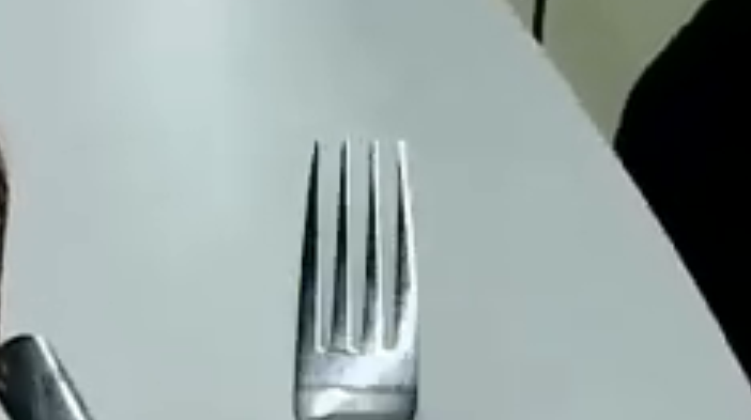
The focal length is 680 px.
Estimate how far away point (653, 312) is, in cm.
17.0
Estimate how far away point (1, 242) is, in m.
0.182
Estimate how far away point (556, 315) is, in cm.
17.0
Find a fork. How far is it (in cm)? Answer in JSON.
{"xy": [354, 360], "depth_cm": 13.4}
